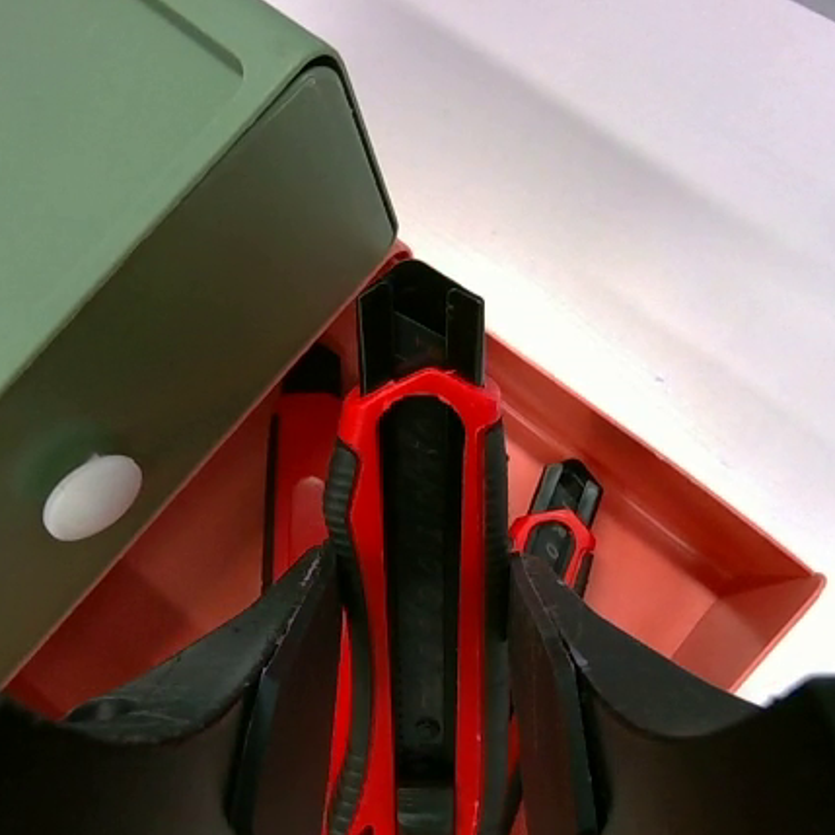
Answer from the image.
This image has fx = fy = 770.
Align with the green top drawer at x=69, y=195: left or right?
left
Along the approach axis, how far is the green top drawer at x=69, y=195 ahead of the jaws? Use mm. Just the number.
46
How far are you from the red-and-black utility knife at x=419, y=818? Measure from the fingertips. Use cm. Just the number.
4.6
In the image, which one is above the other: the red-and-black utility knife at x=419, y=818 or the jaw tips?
the jaw tips
